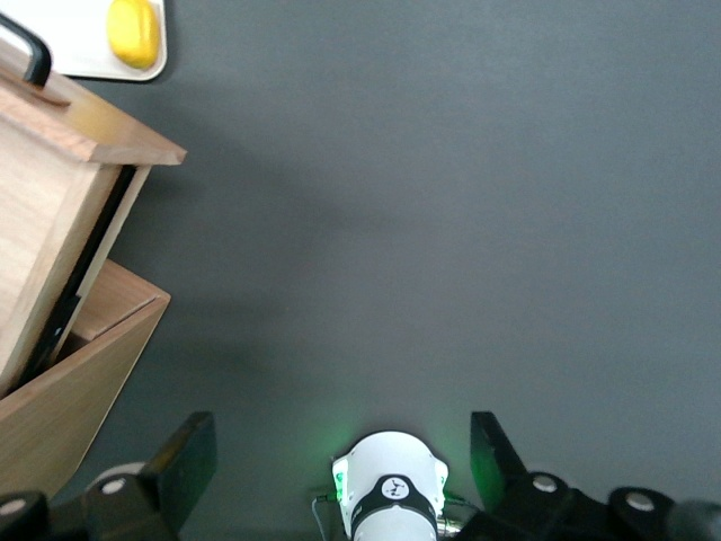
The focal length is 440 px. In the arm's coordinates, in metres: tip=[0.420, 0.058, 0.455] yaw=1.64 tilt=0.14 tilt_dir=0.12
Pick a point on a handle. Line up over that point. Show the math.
Handle: at (41, 61)
Where the gripper would land: (357, 220)
Gap right in the image ≈ -0.205 m
Gap up in the image ≈ 0.157 m
Image right, in the arm's axes = (cos(yaw), sin(yaw)) = (cos(1.64), sin(1.64)) = (-0.069, 0.998)
Image up, in the arm's axes = (-sin(yaw), cos(yaw)) = (-0.998, -0.069)
Move = gap right × image right + gap up × image up = -0.205 × (-0.069, 0.998) + 0.157 × (-0.998, -0.069) = (-0.143, -0.215) m
Goal = tip + move = (0.420, 0.058) + (-0.143, -0.215) = (0.277, -0.157) m
Distance to move = √((-0.143)² + (-0.215)²) = 0.258 m
Lined up already (within 0.02 m)? 0.258 ≥ 0.02, so no
